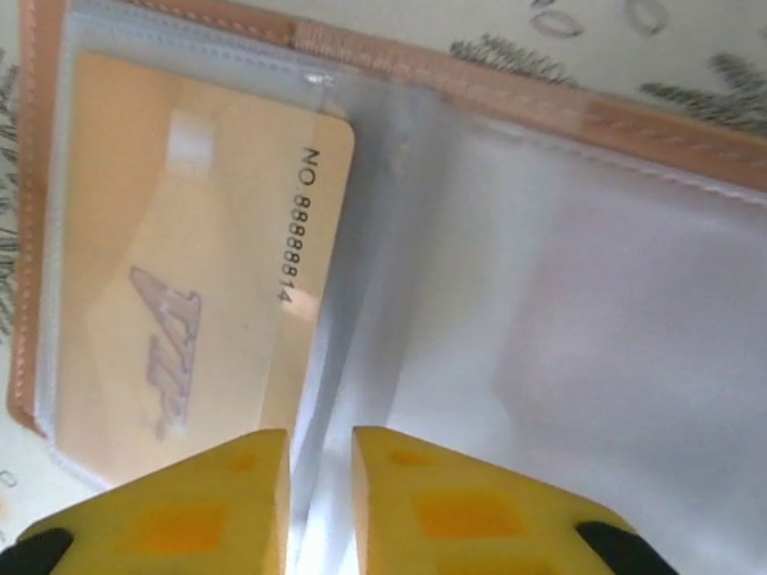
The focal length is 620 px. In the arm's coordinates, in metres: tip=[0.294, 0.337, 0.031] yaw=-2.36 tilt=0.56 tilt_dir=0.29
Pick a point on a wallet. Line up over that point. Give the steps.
Wallet: pixel (572, 276)
Spot straight below the gripper: (360, 416)
Error right in the picture ~ 0.032 m
Error up in the picture ~ 0.028 m
Picture right, in the arm's axes = (cos(yaw), sin(yaw)) = (cos(-2.36), sin(-2.36)) = (-0.710, -0.704)
Picture up, in the arm's axes = (-sin(yaw), cos(yaw)) = (0.704, -0.710)
Move = error right * picture right + error up * picture up = 0.032 * (-0.710, -0.704) + 0.028 * (0.704, -0.710) = (-0.003, -0.042) m
New position = tip + move = (0.294, 0.337) + (-0.003, -0.042) = (0.291, 0.295) m
Distance to move = sqrt((-0.003)**2 + (-0.042)**2) = 0.042 m
Lined up before the move (within 0.02 m)? 0.042 >= 0.02, so no
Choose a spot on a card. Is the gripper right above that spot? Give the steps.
Card: pixel (204, 190)
Spot straight below the gripper: (360, 416)
Error right in the picture ~ -0.023 m
Error up in the picture ~ 0.039 m
Picture right, in the arm's axes = (cos(yaw), sin(yaw)) = (cos(-2.36), sin(-2.36)) = (-0.710, -0.704)
Picture up, in the arm's axes = (-sin(yaw), cos(yaw)) = (0.704, -0.710)
Move = error right * picture right + error up * picture up = -0.023 * (-0.710, -0.704) + 0.039 * (0.704, -0.710) = (0.044, -0.011) m
New position = tip + move = (0.294, 0.337) + (0.044, -0.011) = (0.338, 0.326) m
Distance to move = sqrt(0.044**2 + (-0.011)**2) = 0.045 m
Lined up (within 0.02 m)? 0.045 >= 0.02, so no
